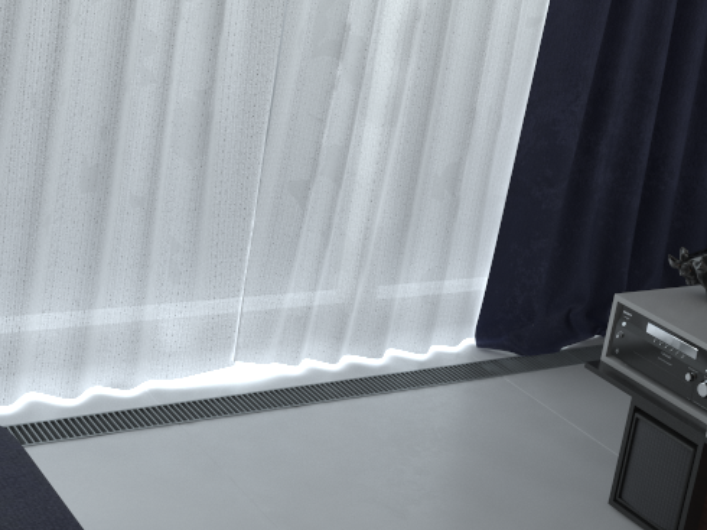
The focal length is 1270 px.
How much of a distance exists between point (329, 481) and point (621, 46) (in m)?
1.72

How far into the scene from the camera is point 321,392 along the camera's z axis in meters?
3.69

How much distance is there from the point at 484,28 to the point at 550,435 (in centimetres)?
119

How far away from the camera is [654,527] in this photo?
125 inches

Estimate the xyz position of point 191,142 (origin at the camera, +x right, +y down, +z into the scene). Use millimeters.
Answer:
(-416, -319, 3344)

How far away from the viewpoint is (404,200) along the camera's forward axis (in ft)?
12.4

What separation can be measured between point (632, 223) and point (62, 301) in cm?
193

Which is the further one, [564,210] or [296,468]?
[564,210]

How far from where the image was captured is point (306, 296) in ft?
12.2

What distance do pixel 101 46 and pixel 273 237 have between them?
2.51 feet

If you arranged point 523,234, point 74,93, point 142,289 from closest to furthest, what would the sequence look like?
point 74,93, point 142,289, point 523,234

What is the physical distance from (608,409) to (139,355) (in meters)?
1.39

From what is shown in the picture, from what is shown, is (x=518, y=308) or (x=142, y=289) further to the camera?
(x=518, y=308)

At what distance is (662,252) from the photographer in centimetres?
443

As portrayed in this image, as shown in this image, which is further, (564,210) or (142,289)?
(564,210)

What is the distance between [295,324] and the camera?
376 centimetres

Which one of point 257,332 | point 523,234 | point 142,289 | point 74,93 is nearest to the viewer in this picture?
point 74,93

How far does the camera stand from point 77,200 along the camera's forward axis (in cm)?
326

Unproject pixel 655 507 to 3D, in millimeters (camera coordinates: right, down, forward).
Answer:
(747, 598, 3161)

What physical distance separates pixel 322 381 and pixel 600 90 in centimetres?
131

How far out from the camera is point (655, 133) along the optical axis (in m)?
4.31

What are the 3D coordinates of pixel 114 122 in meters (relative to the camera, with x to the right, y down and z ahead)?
(-0.58, -0.35, 3.18)

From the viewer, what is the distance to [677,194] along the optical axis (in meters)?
4.50
